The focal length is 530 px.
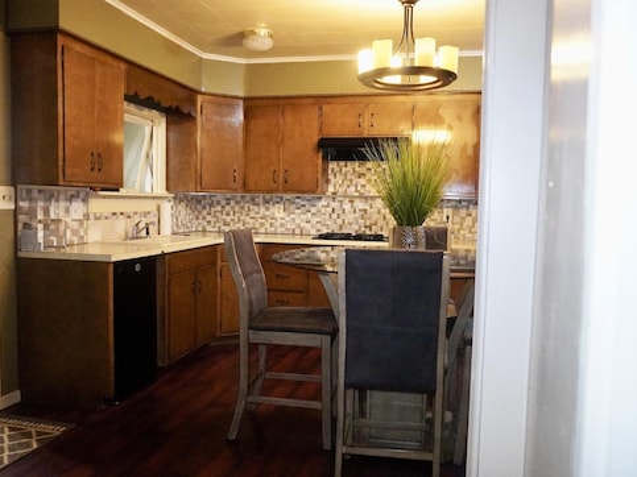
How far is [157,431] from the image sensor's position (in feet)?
8.80

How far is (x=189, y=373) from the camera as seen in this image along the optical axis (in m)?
3.61

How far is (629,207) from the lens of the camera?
15.2 inches

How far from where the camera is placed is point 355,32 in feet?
13.1

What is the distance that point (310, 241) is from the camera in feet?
14.5

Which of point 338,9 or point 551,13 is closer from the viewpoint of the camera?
point 551,13

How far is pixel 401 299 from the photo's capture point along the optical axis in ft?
6.68

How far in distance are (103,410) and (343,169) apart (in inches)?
118

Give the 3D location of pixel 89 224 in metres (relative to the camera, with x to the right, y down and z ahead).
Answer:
(-1.57, -0.10, 3.61)

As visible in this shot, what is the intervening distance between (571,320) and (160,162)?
4.50 meters

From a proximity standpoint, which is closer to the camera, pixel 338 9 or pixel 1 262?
pixel 1 262

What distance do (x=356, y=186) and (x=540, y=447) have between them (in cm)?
450

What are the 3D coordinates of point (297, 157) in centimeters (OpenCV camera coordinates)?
(-19, -73, 475)

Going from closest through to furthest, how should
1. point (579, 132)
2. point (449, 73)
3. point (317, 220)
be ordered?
1. point (579, 132)
2. point (449, 73)
3. point (317, 220)

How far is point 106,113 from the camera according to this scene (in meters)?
3.33

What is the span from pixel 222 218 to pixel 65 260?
7.56 feet

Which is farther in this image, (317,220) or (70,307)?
(317,220)

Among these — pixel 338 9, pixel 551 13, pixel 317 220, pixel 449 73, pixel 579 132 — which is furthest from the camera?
pixel 317 220

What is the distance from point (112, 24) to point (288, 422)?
265 cm

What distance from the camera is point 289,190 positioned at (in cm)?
478

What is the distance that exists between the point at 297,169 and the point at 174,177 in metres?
1.08

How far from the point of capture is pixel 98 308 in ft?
9.55

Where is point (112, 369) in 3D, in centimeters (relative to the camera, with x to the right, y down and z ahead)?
(-115, 73, 295)
